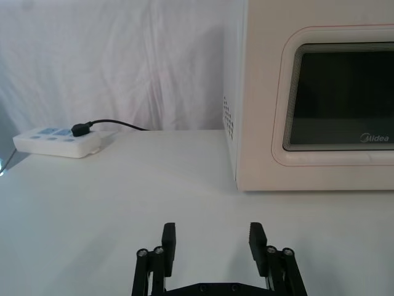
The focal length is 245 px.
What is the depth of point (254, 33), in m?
0.24
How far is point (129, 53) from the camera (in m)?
0.58
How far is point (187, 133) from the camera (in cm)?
57.6
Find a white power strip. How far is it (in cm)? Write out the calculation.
Pixel: (59, 141)
Endpoints: (12, 138), (100, 146)
Size in pixels = sqrt((100 - 12)^2 + (146 - 138)^2) = 88 px
Actual size: about 18.1 cm
Distance from the camera = focal length * actual size / size in pixels = 245 * 18.1 / 88 = 50.4 cm
